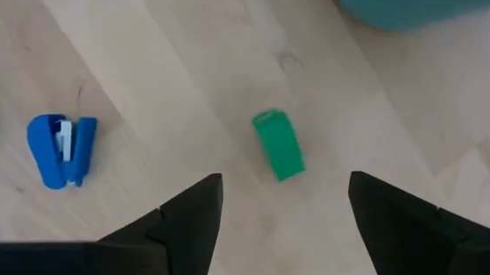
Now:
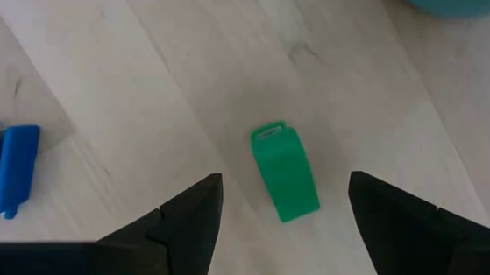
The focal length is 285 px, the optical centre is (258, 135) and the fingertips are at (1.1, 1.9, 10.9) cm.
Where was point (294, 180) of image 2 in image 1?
[286, 148]
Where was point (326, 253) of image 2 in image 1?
[312, 205]
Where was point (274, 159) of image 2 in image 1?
[271, 133]
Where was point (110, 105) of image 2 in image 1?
[149, 101]
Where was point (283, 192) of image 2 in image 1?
[278, 156]
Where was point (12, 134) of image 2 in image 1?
[83, 123]
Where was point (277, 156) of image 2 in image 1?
[273, 131]
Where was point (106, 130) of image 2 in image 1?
[146, 120]
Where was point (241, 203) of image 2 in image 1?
[247, 171]
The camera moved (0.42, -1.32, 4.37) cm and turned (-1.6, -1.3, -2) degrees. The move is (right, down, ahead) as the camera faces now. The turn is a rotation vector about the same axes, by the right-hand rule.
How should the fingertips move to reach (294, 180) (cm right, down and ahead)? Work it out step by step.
In image 1: (286, 148)
Lens distortion: small
Without the rotation = (286, 148) rotated by (1.6, 1.3, 2) degrees = (292, 141)
Shift in y = 141 − 180 = -39 px
Pixels from centre = 141 − 135 = 6 px
Depth = (focal length × move down − pixels from centre × move ahead) / shift = (285 × (-1.32) − 6 × 4.37) / (-39) = (-376.2 − 26.22) / (-39) = -402.42 / (-39) = 10.3 cm
Right of the camera = (x − centre x) × depth / focal length = (294 − 258) × 10.3 / 285 = 1.3 cm
Down from the camera = (y − centre y) × depth / focal length = (180 − 135) × 10.3 / 285 = 1.6 cm
From the fingertips = (right, down, depth) − fingertips = (1.3, 1.6, 10.3) − (1.1, 1.9, 10.9) = (0.2, -0.3, -0.6) cm
Between the fingers? yes
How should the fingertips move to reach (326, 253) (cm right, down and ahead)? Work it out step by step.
In image 1: (312, 205)
Lens distortion: small
Without the rotation = (312, 205) rotated by (1.6, 1.3, 2) degrees = (316, 199)
Shift in y = 199 − 253 = -54 px
Pixels from centre = 199 − 135 = 64 px
Depth = (focal length × move down − pixels from centre × move ahead) / shift = (285 × (-1.32) − 64 × 4.37) / (-54) = (-376.2 − 279.68) / (-54) = -655.88 / (-54) = 12.1 cm
Right of the camera = (x − centre x) × depth / focal length = (326 − 258) × 12.1 / 285 = 2.9 cm
Down from the camera = (y − centre y) × depth / focal length = (253 − 135) × 12.1 / 285 = 5.0 cm
From the fingertips = (right, down, depth) − fingertips = (2.9, 5.0, 12.1) − (1.1, 1.9, 10.9) = (1.8, 3.1, 1.2) cm
Between the fingers? no
